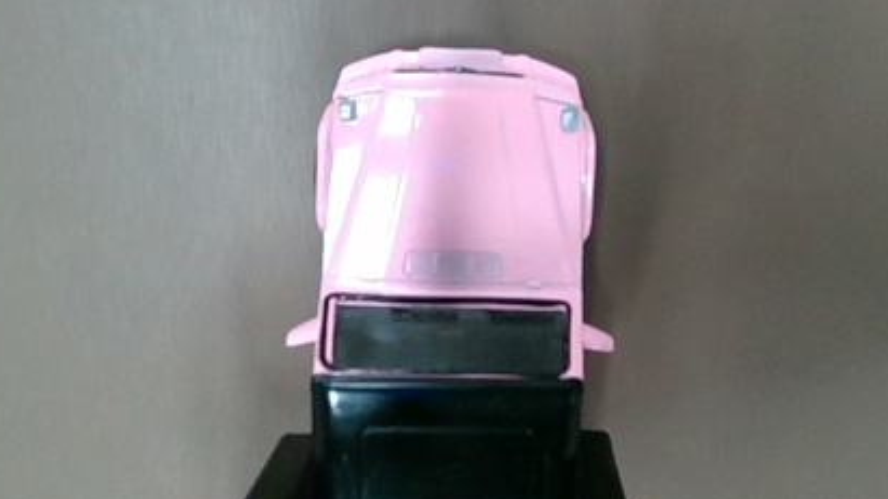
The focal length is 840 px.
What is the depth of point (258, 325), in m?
0.175
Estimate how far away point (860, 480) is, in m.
0.187
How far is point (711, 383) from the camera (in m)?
0.182
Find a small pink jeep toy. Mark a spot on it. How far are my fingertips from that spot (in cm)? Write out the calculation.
Where the fingertips would meet: at (442, 475), depth ≈ 16.4 cm
Small pink jeep toy: at (452, 150), depth ≈ 14.4 cm
Forward = object depth - fingertip depth = 14.4 - 16.4 = -2.0 cm
Right of the fingertips ≈ 0.3 cm
Down from the fingertips ≈ -6.4 cm
Total distance = √(forward² + right² + down²) = √((-2.0)² + 0.3² + (-6.4)²) = 6.7 cm
